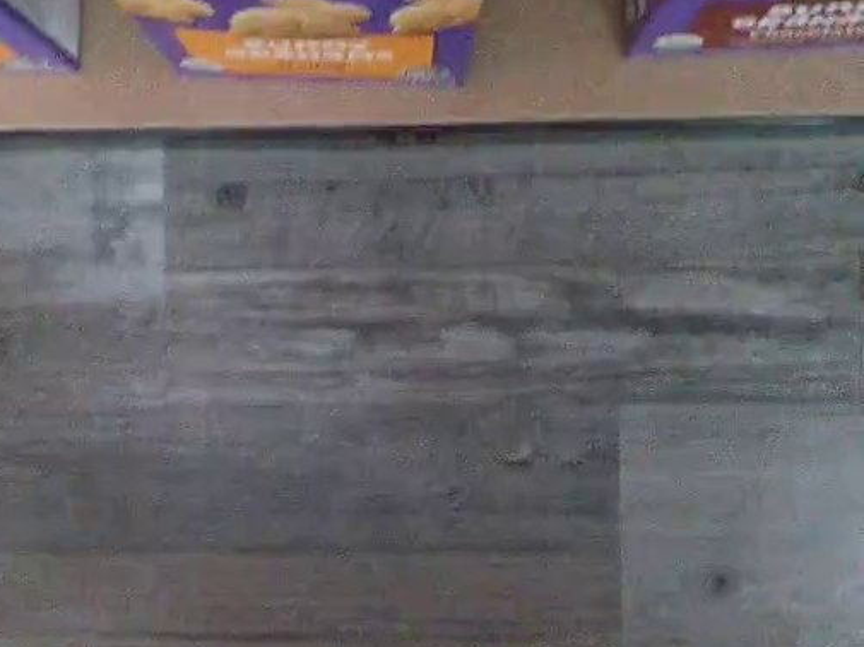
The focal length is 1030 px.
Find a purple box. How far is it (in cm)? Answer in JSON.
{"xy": [300, 16], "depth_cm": 39.2}
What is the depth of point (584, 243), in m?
0.557
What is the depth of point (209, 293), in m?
0.574
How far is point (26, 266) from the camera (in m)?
0.581
